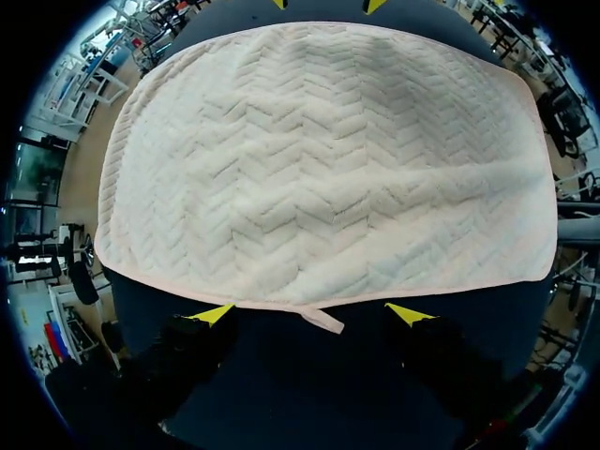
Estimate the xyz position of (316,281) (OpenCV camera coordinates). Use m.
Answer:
(0.006, 0.036, 0.140)

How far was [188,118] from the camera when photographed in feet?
0.508

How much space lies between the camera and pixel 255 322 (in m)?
0.149

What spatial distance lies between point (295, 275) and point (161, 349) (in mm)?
103

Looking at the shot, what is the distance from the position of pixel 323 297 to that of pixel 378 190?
89 mm

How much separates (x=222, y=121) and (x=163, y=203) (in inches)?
3.83

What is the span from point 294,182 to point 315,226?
0.119ft

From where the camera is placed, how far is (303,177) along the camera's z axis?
0.144 m

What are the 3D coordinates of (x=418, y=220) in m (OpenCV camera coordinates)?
(0.085, -0.009, 0.136)

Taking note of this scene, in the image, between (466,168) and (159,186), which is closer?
(466,168)

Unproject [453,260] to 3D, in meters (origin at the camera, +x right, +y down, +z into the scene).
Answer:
(0.122, 0.023, 0.132)

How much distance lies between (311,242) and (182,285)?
12.5cm

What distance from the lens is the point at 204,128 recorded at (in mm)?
153

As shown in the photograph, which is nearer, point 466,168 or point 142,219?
point 466,168

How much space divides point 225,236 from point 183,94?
185mm

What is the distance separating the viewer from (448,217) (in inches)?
5.25

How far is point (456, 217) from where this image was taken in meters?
0.133

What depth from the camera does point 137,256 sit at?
15.5 centimetres

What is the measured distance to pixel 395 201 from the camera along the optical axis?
0.452ft

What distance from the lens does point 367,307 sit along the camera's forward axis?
14.2 centimetres
